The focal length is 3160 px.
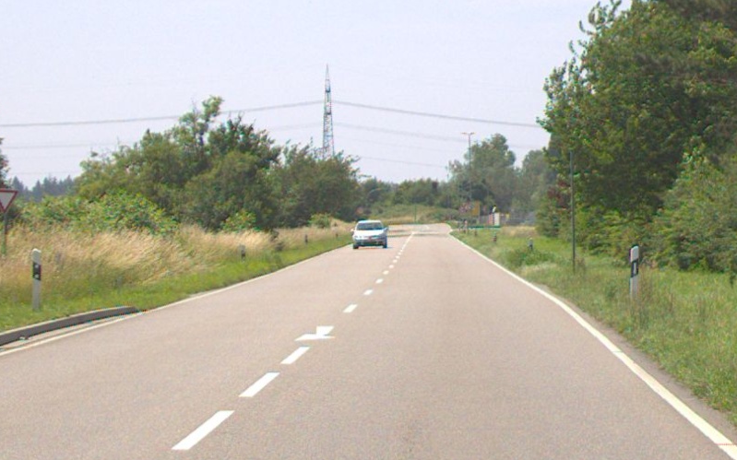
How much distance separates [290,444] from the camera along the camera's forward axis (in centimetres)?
2093

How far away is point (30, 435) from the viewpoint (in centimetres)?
2229

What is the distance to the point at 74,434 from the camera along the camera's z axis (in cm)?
2219

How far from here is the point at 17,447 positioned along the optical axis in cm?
2130

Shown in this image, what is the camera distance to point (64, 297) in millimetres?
49790

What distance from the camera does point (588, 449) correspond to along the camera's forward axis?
20.5 meters

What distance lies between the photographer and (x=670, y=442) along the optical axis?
69.0 feet

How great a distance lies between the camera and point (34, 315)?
44.0 m

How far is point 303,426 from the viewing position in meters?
22.7
